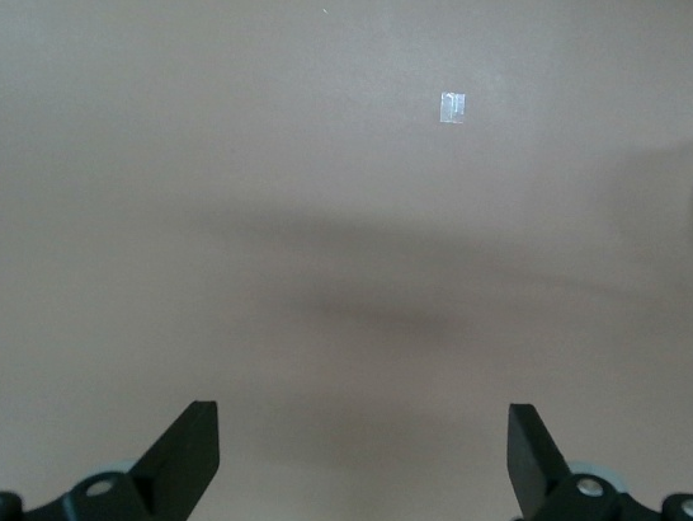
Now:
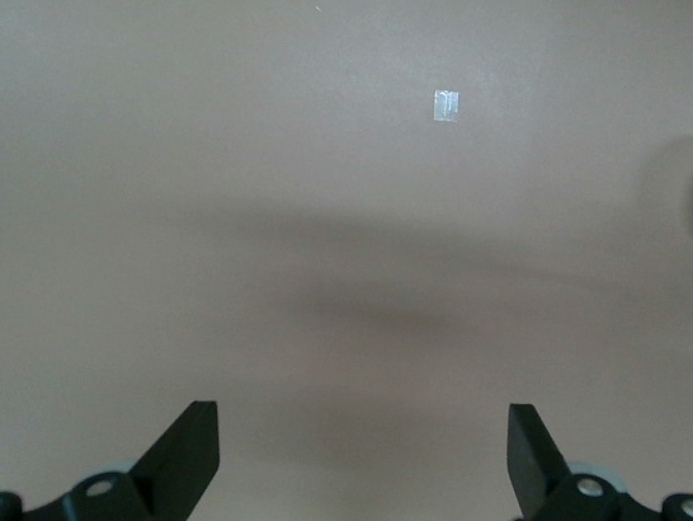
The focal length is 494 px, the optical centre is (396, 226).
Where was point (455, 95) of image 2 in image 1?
[461, 97]
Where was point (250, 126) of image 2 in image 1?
[258, 128]
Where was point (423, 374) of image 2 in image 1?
[429, 375]
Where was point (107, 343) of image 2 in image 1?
[115, 343]
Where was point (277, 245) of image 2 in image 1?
[284, 247]
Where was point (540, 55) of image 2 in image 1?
[546, 57]
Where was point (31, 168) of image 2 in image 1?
[41, 169]
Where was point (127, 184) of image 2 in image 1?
[135, 186]
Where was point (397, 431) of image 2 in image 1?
[403, 432]
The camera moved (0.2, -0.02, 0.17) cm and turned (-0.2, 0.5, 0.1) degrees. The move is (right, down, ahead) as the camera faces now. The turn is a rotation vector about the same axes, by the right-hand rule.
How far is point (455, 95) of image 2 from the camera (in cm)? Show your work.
Same point in image 1: (461, 97)
Lens distortion: small
Corrected for the turn = (461, 97) rotated by (0.2, -0.5, -0.1) degrees = (456, 95)
Parallax in x = 456 - 455 = 1 px, too small to triangulate
Estimated depth: about 50.8 cm
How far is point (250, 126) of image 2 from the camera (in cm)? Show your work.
Same point in image 1: (258, 128)
Lens distortion: small
Corrected for the turn = (258, 128) rotated by (0.2, -0.5, -0.1) degrees = (253, 126)
Parallax in x = 253 - 250 = 3 px, too small to triangulate
Estimated depth: about 51.6 cm
